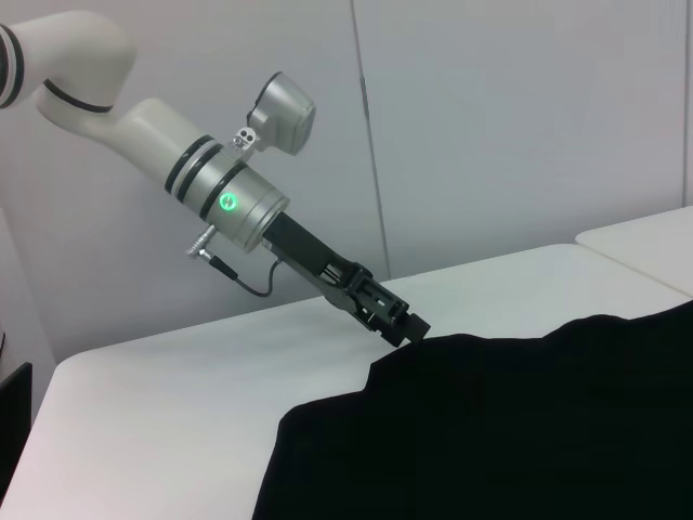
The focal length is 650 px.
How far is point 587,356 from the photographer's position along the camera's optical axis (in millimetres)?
517

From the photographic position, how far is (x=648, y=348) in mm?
516

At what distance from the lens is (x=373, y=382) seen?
53.3 centimetres

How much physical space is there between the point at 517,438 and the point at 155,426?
0.286m

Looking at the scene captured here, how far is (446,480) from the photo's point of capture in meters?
0.408

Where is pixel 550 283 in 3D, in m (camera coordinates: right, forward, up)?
(0.201, 0.672, -0.022)

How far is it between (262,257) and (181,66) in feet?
0.759

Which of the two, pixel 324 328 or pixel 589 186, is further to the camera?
pixel 589 186

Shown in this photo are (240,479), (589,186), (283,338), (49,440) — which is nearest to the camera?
(240,479)

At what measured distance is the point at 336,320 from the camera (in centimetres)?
67.9

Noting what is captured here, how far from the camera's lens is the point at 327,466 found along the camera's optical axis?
438 mm

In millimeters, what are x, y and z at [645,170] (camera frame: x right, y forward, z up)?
(363, 822, 114)

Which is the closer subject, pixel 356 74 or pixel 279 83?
pixel 279 83

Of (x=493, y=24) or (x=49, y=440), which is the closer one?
(x=49, y=440)

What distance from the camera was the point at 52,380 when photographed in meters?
0.642

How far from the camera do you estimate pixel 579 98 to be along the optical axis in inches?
30.60

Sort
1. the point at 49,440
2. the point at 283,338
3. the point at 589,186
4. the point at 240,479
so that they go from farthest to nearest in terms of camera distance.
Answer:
1. the point at 589,186
2. the point at 283,338
3. the point at 49,440
4. the point at 240,479

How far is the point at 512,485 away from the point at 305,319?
34.0 cm

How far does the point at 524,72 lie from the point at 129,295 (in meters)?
0.524

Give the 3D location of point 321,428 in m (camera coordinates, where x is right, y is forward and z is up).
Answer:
(-0.023, 0.479, -0.121)

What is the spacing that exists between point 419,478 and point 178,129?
31.0cm

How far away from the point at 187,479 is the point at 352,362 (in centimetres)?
18.0

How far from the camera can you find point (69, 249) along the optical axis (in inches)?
29.16
